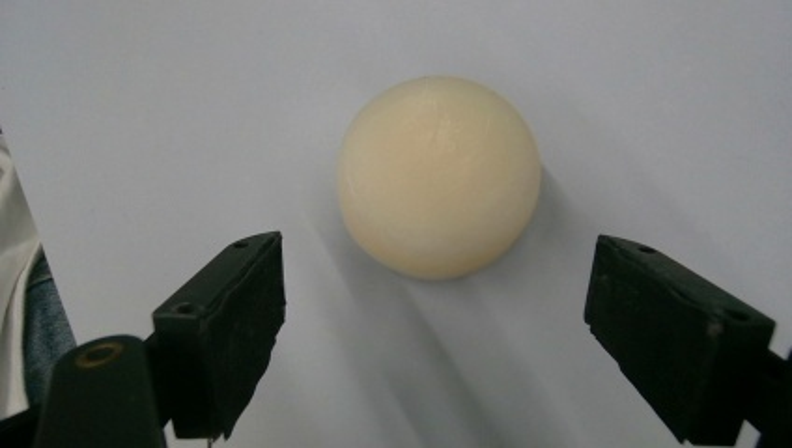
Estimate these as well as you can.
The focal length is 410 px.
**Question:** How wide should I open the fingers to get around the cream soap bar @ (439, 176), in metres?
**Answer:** 0.06 metres

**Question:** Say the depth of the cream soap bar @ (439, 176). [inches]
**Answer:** 5 inches

